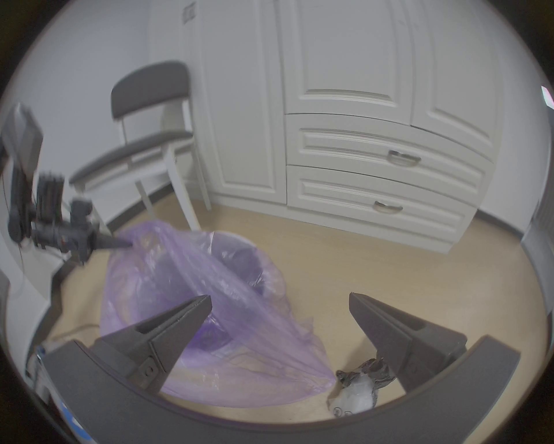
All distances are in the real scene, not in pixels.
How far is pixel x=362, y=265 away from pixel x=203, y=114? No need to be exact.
0.89m.
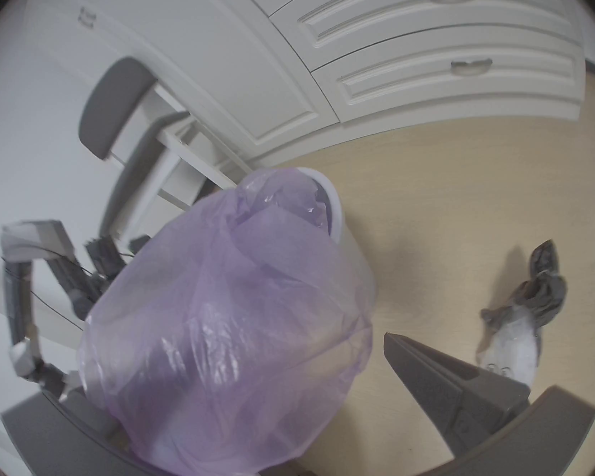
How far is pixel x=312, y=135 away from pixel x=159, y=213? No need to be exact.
0.91m.
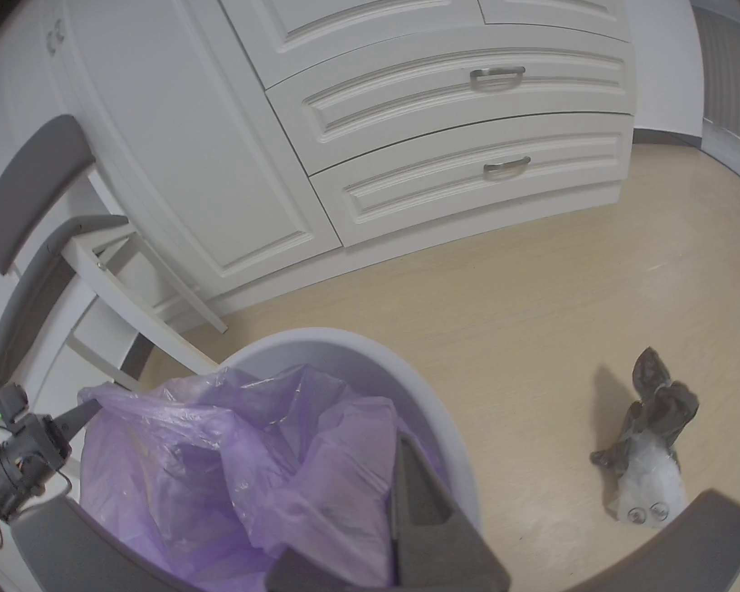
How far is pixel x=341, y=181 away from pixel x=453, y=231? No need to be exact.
0.28m.
